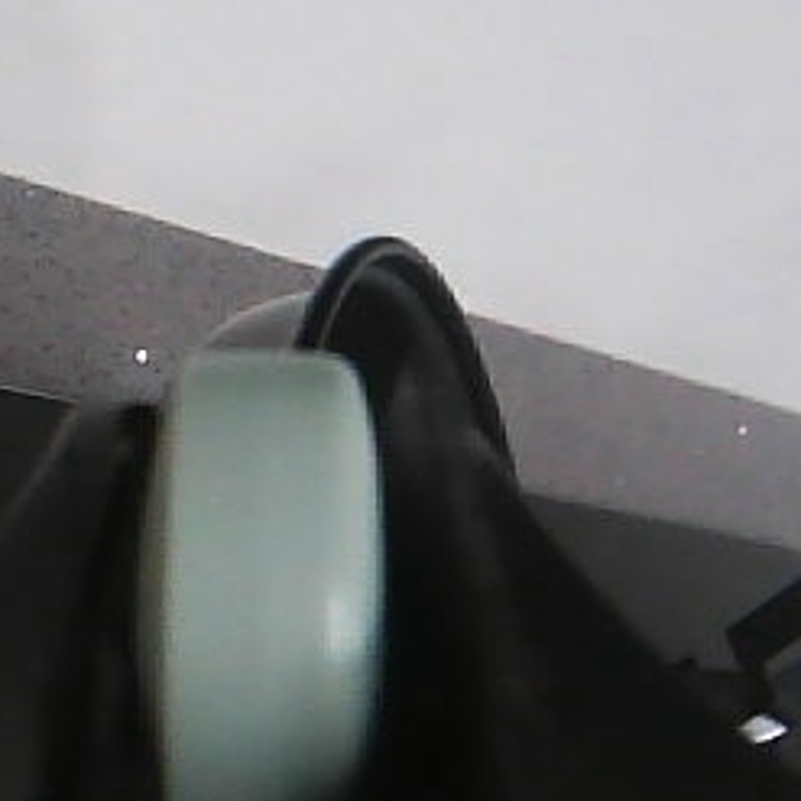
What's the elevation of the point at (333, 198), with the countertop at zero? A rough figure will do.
Its height is 0.04 metres.
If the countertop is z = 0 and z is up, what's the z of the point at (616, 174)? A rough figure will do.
It's 0.11 metres up.
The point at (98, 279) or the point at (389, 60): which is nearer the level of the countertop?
It's the point at (98, 279).
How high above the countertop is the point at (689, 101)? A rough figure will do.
Its height is 0.15 metres.
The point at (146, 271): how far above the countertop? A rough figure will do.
It's 0.00 metres up.
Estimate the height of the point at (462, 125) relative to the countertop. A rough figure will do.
Its height is 0.10 metres.
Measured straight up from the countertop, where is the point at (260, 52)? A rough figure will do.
It's 0.10 metres up.
